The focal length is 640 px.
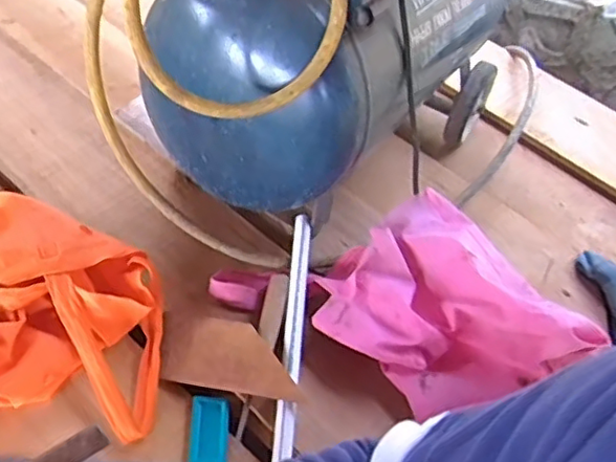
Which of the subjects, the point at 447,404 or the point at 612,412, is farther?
the point at 447,404

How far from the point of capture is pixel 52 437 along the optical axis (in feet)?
2.181

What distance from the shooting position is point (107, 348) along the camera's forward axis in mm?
721

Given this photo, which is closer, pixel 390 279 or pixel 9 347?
pixel 9 347

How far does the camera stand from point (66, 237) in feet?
2.484

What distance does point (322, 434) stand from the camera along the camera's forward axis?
71.2 centimetres

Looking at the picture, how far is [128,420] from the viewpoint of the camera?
669mm

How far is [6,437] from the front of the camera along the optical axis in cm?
65.7

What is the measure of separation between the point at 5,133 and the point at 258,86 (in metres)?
0.464

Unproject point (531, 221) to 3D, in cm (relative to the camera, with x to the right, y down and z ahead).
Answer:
(35.6, -1.5, 105.9)

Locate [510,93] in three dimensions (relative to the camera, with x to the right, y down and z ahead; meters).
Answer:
(0.383, -0.261, 1.251)

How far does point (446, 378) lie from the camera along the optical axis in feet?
2.373

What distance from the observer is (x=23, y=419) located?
26.05 inches

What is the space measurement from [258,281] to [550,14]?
91.24 inches

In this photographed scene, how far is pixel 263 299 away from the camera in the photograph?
78.7 cm

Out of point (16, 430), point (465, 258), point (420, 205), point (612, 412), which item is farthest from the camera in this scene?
point (420, 205)

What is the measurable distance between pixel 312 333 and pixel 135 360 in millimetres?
208

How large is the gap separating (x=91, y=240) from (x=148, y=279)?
92mm

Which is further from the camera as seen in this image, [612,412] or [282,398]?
[282,398]

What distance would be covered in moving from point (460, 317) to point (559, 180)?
523mm

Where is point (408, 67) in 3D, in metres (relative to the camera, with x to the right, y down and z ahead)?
(0.115, -0.190, 0.755)

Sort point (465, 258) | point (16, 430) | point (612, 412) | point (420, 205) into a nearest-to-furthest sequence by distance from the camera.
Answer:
point (612, 412) → point (16, 430) → point (465, 258) → point (420, 205)

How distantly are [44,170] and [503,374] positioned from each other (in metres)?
0.657
